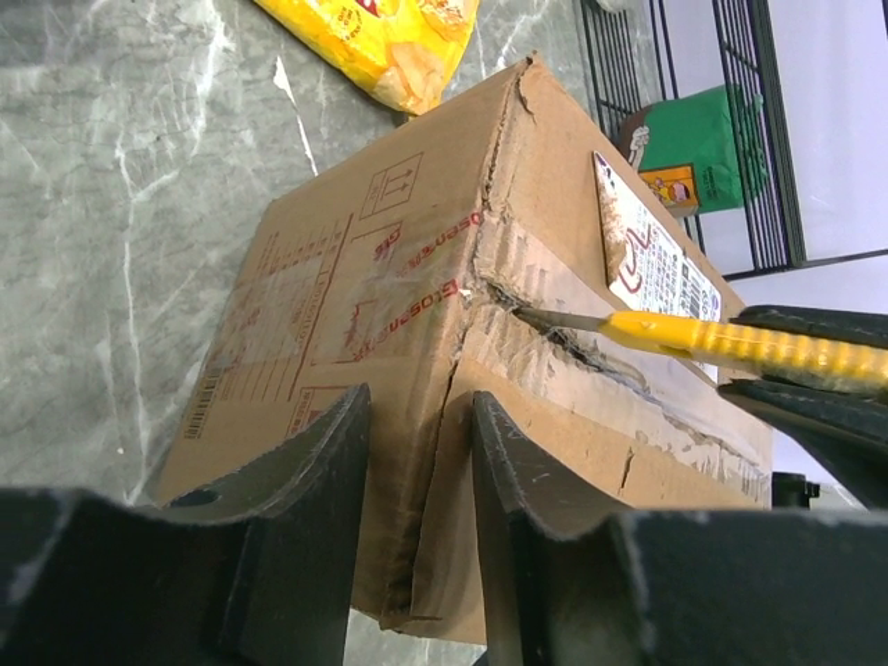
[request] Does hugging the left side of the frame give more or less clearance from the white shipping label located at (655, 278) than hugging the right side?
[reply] more
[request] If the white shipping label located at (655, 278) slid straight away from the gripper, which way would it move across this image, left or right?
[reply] right
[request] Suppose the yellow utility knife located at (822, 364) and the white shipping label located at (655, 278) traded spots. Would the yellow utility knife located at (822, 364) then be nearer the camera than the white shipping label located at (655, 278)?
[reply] no
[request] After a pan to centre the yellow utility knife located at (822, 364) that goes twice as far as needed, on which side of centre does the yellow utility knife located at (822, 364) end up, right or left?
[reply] left
